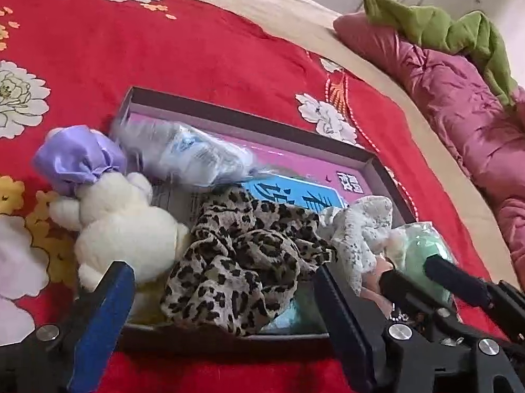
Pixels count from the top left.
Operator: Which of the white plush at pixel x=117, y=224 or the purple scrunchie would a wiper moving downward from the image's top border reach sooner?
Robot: the purple scrunchie
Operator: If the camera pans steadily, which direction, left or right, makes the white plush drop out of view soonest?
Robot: right
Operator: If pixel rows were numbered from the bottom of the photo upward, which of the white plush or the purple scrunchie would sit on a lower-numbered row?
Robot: the white plush
